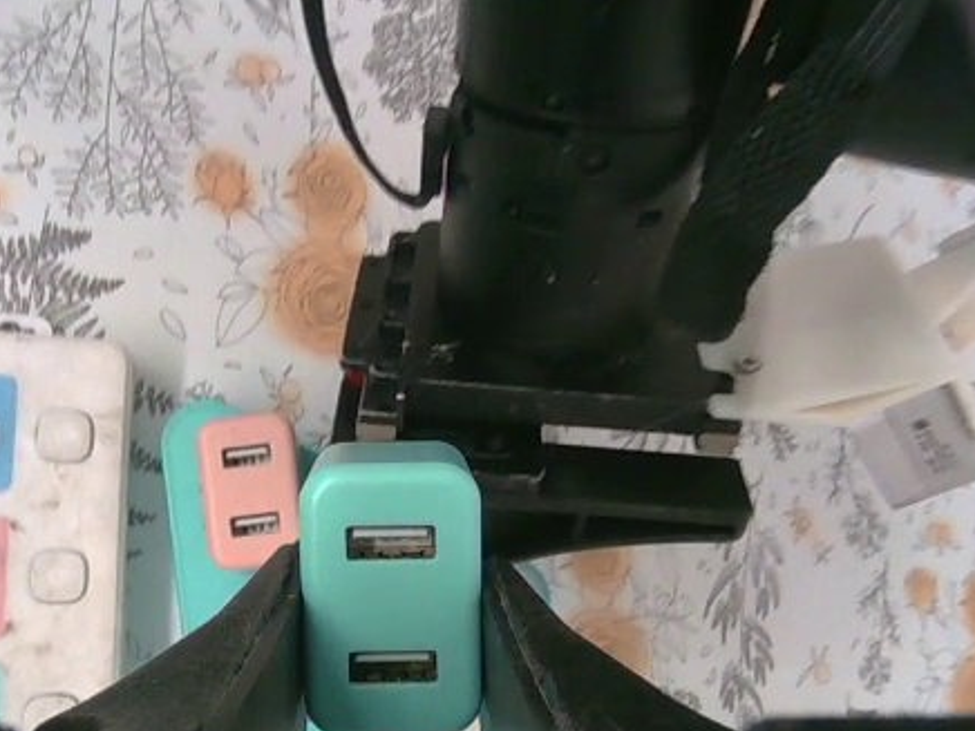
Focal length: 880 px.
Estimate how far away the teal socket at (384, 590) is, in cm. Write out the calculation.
True span ~ 2.5 cm
Endpoints: (303, 590), (479, 590)
Apparent span = 479 - 303 = 176 px
Depth = focal length * true span / apparent span = 880 * 2.5 / 176 = 12.5 cm
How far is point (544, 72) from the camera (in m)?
0.16
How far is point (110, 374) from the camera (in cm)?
26.8
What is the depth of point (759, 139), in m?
0.14
